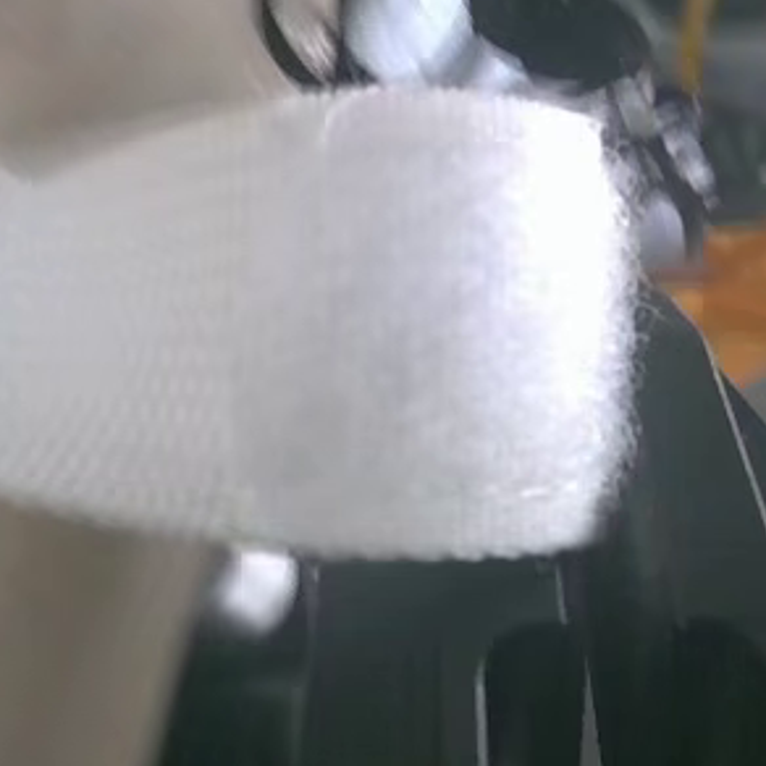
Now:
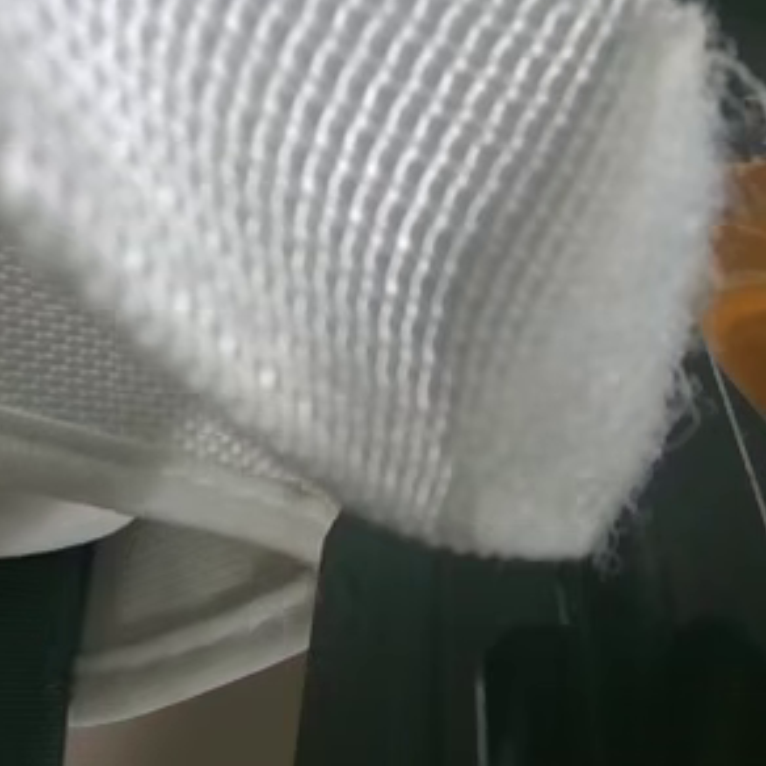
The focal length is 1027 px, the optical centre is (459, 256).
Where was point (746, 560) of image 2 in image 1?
on the gripper
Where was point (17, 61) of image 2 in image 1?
out of view
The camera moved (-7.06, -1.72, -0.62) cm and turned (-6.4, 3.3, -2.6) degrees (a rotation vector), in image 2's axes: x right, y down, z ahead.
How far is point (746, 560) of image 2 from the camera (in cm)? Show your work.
Match in image 1: it moves with the camera, so can't triangulate
Depth by eye ≈ 6.0 cm
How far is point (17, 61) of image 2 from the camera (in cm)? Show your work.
Match in image 1: out of view, so can't triangulate
Depth by eye ≈ 5.6 cm
